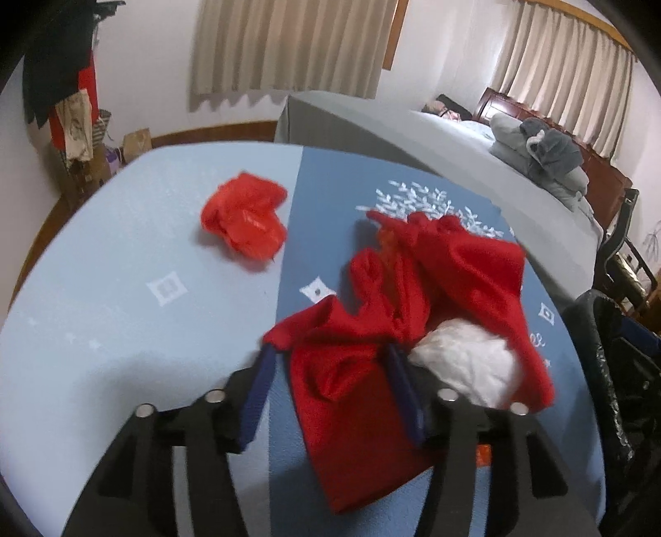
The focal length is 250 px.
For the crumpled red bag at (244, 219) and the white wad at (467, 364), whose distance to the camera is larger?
the crumpled red bag

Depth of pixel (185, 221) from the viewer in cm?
roughly 19 cm

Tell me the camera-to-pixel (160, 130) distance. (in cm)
roughly 127 cm

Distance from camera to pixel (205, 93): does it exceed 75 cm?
yep

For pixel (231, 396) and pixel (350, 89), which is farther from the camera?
pixel (350, 89)

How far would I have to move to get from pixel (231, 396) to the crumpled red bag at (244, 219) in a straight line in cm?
roughly 11 cm

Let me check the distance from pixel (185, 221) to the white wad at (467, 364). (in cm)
roughly 22 cm

